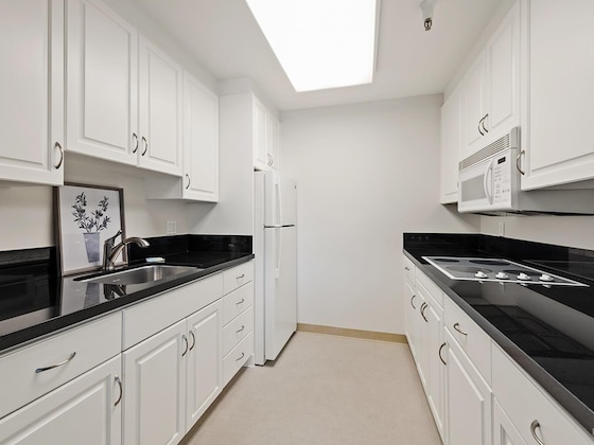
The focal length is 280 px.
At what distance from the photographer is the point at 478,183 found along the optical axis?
1.76m

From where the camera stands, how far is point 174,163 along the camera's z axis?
1.92 metres

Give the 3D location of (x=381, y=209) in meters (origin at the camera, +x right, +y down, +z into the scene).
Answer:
(0.87, -0.14, 2.95)

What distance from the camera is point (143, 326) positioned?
1.20m

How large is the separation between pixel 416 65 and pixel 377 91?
0.50 metres

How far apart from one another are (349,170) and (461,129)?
3.61ft

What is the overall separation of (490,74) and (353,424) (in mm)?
2304

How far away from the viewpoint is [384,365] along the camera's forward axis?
8.05 ft

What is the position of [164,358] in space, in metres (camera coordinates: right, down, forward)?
(-0.64, 0.65, 1.33)

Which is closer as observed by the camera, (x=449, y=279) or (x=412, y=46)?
(x=449, y=279)

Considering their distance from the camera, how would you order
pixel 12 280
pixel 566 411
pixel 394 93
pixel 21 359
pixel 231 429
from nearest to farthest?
pixel 566 411 → pixel 21 359 → pixel 12 280 → pixel 231 429 → pixel 394 93

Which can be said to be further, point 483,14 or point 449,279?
point 483,14

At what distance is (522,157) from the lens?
1382 mm

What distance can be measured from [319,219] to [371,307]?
1076 millimetres

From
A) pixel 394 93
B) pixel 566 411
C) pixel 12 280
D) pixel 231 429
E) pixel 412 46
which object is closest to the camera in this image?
pixel 566 411

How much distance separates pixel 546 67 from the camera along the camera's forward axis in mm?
1210

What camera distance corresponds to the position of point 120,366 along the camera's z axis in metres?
1.09

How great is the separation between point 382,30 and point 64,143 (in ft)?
6.36

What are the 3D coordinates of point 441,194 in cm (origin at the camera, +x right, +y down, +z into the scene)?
(140, -27, 275)

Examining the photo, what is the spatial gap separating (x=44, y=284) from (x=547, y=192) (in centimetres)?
240

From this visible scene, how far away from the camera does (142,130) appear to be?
164 cm

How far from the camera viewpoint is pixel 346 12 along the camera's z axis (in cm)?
181

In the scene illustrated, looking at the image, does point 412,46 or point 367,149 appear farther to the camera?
point 367,149
